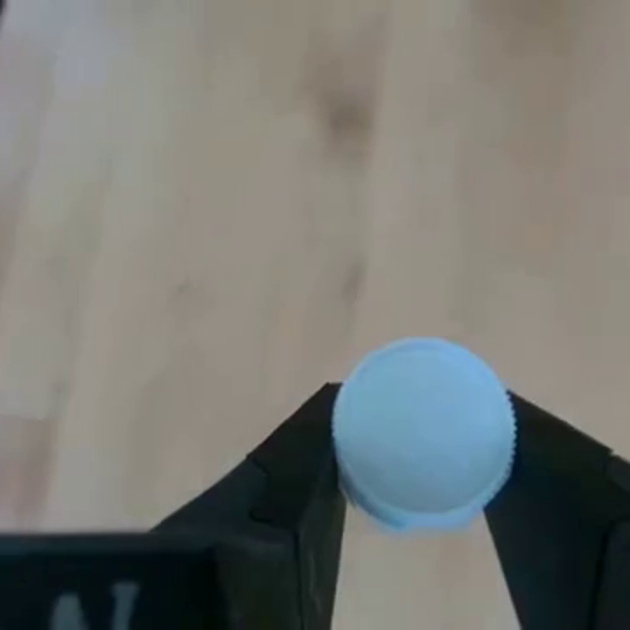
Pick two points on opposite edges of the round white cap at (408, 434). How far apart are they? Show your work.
Actual size ≈ 2.6 cm
Endpoints: (333, 434), (515, 434)
Apparent size = 515 - 333 = 182 px
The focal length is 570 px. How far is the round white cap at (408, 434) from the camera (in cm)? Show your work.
Depth = focal length × actual size / apparent size = 570 × 2.6 / 182 = 8.1 cm
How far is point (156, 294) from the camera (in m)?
0.288
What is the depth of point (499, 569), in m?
0.243
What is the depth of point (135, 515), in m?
0.261
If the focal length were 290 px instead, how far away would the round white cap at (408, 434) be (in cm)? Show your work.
Depth = focal length × actual size / apparent size = 290 × 2.6 / 182 = 4.1 cm
